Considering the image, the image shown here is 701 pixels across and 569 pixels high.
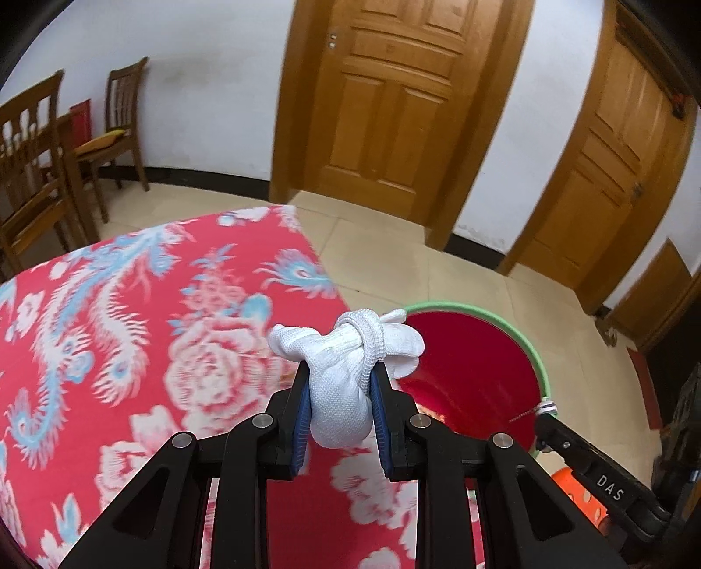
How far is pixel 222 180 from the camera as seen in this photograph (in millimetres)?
1349

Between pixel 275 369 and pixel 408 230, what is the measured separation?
139.3 cm

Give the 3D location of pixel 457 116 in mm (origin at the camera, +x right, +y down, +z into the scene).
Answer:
(562, -910, 1033)

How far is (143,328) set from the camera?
7.74 inches

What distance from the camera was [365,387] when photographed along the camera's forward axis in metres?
0.109

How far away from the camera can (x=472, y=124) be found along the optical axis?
950 mm

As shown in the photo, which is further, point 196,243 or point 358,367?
point 196,243

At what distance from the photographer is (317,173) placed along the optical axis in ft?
4.710

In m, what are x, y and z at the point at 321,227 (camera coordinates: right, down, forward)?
(-0.111, -0.356, 1.310)

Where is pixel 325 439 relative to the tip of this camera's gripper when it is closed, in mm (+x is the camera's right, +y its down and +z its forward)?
(-8, 26, -24)

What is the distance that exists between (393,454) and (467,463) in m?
0.023

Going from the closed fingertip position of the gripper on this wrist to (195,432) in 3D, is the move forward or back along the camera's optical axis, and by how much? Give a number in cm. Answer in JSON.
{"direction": "forward", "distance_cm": 2.3}

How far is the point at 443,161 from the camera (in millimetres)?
1227

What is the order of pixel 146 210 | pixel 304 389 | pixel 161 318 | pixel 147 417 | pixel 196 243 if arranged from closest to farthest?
pixel 304 389
pixel 147 417
pixel 161 318
pixel 196 243
pixel 146 210

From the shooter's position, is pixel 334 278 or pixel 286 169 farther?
pixel 286 169

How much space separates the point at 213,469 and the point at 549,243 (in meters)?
1.866

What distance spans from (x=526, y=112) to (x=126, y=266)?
54.71 inches

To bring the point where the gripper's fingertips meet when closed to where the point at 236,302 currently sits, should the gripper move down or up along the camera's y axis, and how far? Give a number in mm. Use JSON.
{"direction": "up", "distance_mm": 32}

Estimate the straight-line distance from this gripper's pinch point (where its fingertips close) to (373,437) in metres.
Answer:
0.085

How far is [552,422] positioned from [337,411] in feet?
0.567

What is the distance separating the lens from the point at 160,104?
1.000 metres

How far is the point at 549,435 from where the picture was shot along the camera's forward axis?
0.137m

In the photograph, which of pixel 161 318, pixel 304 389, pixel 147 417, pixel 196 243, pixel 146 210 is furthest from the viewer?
pixel 146 210

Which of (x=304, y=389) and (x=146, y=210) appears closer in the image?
(x=304, y=389)

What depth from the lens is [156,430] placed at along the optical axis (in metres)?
0.145

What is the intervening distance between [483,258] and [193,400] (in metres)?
1.488

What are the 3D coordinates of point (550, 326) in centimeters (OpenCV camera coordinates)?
(113.2, 14.9, 116.9)
